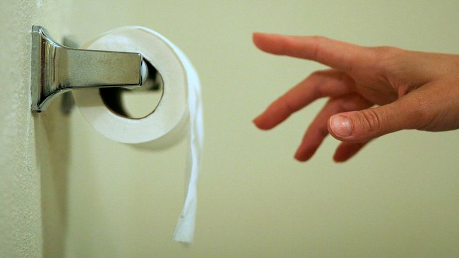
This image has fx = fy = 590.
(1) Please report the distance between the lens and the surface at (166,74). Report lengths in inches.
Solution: about 16.6 in
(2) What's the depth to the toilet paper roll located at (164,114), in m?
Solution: about 0.424 m
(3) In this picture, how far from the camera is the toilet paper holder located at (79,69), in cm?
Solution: about 38.0 cm
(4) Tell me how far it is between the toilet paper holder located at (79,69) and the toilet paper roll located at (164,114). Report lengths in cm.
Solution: about 7.3 cm
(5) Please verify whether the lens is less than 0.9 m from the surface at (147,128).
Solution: yes
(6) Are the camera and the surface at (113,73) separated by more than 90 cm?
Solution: no
